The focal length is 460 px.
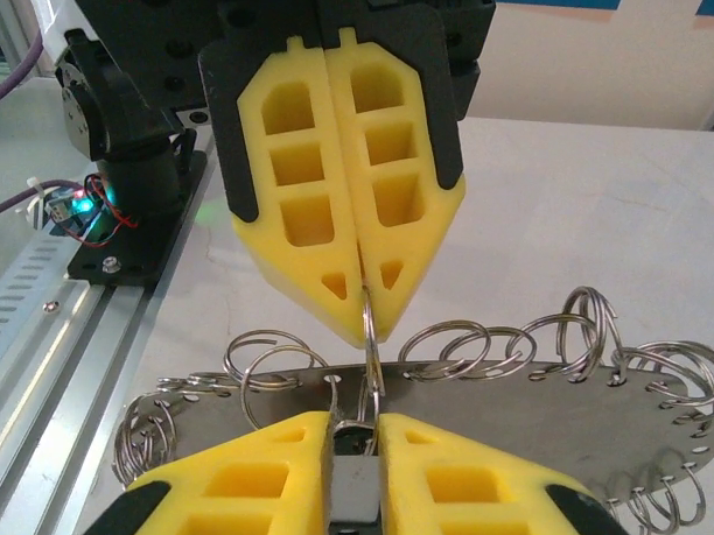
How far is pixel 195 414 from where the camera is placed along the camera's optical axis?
14.8 cm

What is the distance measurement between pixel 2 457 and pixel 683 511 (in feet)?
1.247

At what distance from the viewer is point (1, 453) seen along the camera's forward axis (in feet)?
0.821

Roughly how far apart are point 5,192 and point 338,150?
0.468 m

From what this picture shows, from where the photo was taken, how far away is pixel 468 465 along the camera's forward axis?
0.070m

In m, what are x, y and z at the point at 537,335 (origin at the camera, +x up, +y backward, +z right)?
(-0.051, -0.346, 0.135)

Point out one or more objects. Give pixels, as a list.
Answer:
- grey metal band [539, 399]

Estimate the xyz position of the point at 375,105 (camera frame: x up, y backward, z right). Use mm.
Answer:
(36, -103, 4)

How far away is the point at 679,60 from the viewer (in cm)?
65.2

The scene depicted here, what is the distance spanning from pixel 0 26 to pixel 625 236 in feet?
2.545

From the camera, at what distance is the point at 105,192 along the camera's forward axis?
386 mm

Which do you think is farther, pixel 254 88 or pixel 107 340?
pixel 107 340

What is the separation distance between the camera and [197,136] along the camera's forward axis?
1.711ft

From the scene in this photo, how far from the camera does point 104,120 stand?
0.314 m

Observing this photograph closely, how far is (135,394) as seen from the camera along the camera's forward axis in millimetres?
283

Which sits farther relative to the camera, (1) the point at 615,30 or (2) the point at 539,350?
(1) the point at 615,30

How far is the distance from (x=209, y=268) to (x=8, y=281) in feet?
0.493
